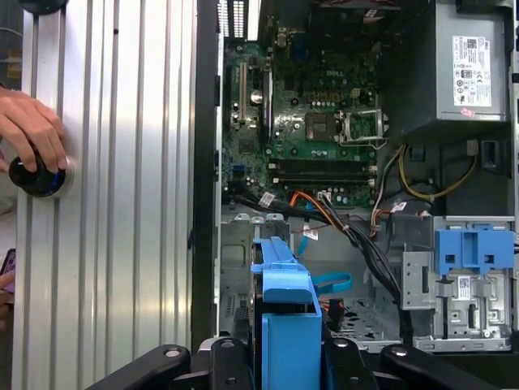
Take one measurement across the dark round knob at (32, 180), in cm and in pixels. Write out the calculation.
Physical size ≈ 4.9 cm
Edges: (26, 192), (43, 162)
Apparent size = √((43 - 26)² + (192 - 162)²) = 34 px
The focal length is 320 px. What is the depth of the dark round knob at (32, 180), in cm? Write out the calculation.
Distance = focal length · physical size / apparent size = 320 · 4.9 / 34 = 46.1 cm
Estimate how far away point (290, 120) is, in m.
0.481
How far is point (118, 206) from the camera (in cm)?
48.3
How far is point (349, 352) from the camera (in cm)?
10.8
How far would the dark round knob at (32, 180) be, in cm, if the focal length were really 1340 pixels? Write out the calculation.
Distance = focal length · physical size / apparent size = 1340 · 4.9 / 34 = 193.1 cm
